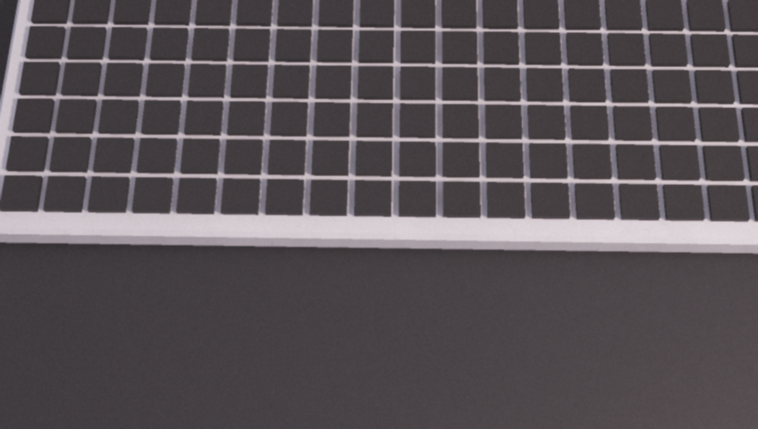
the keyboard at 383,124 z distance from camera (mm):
478
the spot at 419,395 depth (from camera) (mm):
448
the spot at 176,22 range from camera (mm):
501
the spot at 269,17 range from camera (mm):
501
